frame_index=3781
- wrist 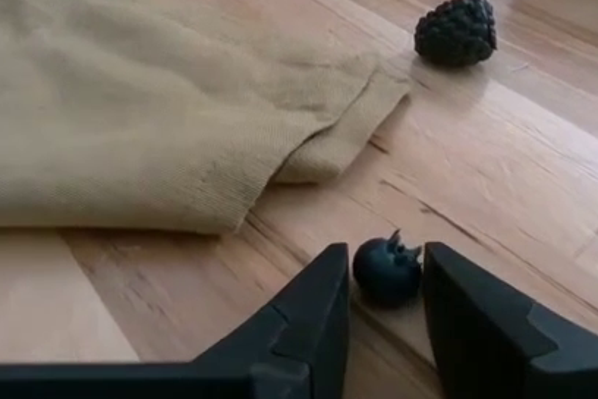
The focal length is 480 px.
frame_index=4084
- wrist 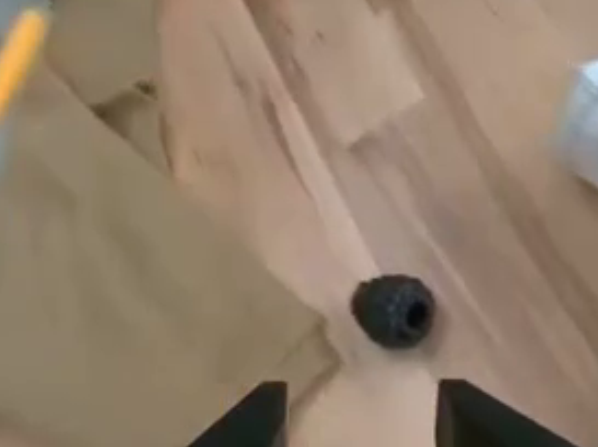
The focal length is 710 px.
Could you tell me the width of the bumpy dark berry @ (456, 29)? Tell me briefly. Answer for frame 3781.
Measured across, the bumpy dark berry @ (456, 29) comes to 26 millimetres.

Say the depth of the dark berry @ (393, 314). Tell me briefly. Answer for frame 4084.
From where the picture was taken, the dark berry @ (393, 314) is about 210 millimetres away.

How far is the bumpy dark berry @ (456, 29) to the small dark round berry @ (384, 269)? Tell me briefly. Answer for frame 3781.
Straight-line distance, the bumpy dark berry @ (456, 29) to the small dark round berry @ (384, 269): 88 millimetres.

